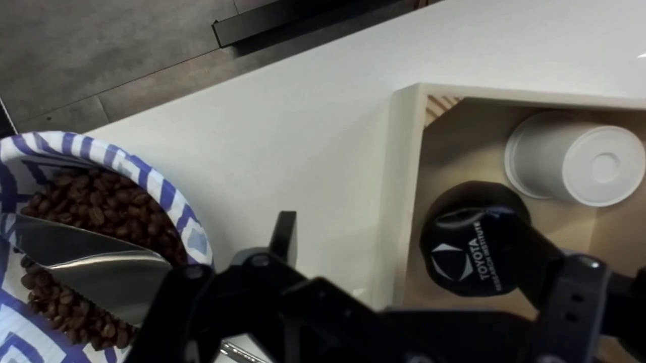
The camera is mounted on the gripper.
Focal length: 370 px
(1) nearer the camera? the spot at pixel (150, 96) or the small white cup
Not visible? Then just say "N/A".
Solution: The small white cup.
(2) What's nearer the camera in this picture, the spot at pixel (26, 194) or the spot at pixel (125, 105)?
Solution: The spot at pixel (26, 194).
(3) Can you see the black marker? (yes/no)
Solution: No.
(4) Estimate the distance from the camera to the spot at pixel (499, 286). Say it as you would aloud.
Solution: Seven inches.
